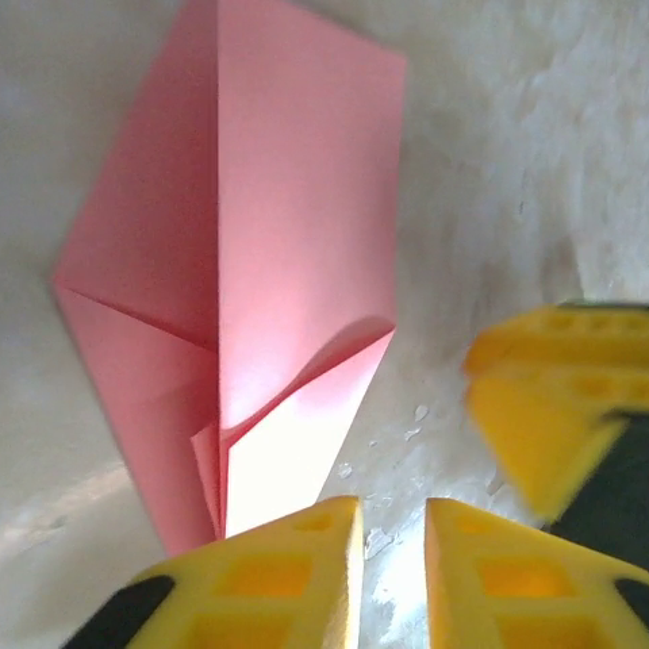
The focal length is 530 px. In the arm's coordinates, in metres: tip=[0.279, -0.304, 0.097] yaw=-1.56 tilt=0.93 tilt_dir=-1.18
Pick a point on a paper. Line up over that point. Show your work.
Paper: at (223, 280)
Spot straight below the gripper: (163, 425)
Error right in the picture ≈ 0.019 m
Error up in the picture ≈ 0.039 m
Picture right, in the arm's axes = (cos(yaw), sin(yaw)) = (cos(-1.56), sin(-1.56)) = (0.011, -1.000)
Picture up, in the arm's axes = (-sin(yaw), cos(yaw)) = (1.000, 0.011)
Move = error right · picture right + error up · picture up = 0.019 · (0.011, -1.000) + 0.039 · (1.000, 0.011) = (0.039, -0.019) m
New position = tip + move = (0.279, -0.304) + (0.039, -0.019) = (0.318, -0.323) m
Distance to move = √(0.039² + (-0.019)²) = 0.043 m
Lined up before moving (within 0.02 m)? 0.043 ≥ 0.02, so no
